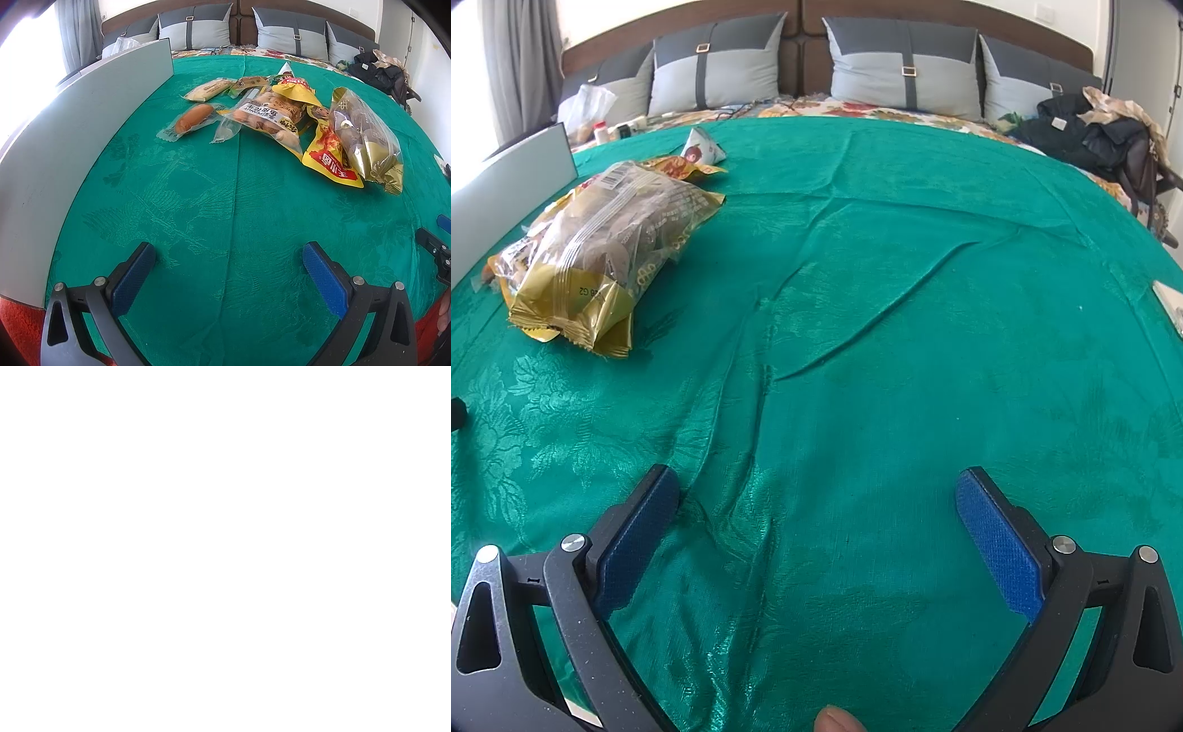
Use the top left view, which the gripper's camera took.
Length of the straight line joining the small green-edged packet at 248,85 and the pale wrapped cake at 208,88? 58 millimetres.
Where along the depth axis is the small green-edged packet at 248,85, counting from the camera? 216 millimetres.
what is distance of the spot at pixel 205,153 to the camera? 158 millimetres.
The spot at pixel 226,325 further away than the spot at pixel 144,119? No.
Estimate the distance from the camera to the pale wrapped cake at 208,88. 218 millimetres.
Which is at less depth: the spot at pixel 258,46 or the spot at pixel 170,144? The spot at pixel 170,144.
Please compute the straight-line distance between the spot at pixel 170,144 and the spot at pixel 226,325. 167 millimetres.
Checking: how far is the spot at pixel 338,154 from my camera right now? 141 millimetres.
